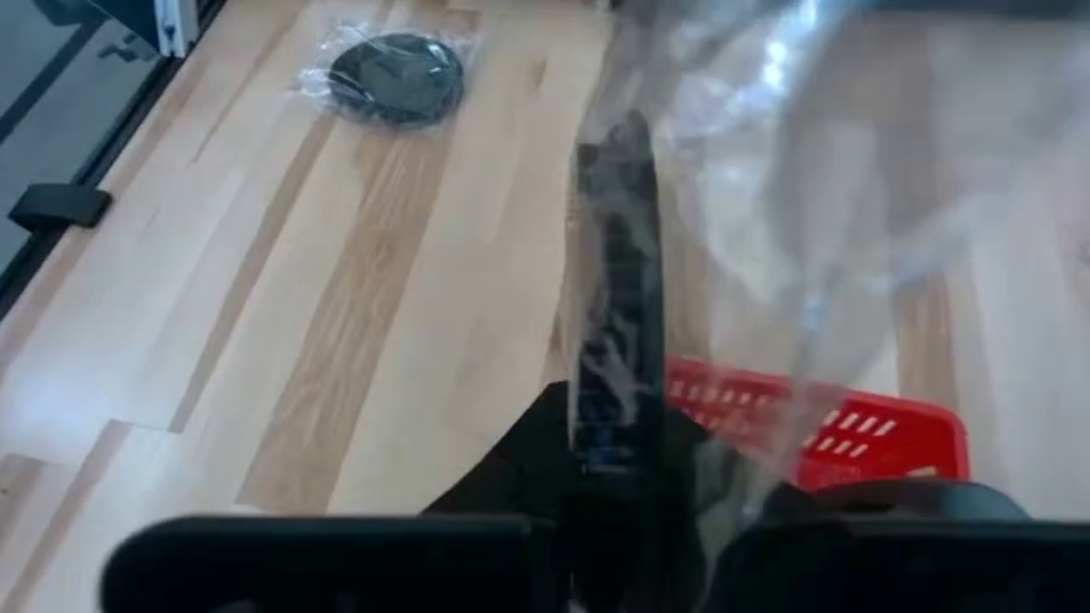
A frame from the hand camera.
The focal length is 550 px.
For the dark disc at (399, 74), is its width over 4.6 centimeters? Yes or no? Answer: Yes.
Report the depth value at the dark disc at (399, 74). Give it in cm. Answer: 38 centimeters.
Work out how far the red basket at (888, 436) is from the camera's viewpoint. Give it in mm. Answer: 222 millimeters.
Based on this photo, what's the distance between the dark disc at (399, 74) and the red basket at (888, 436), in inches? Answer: 14 inches.
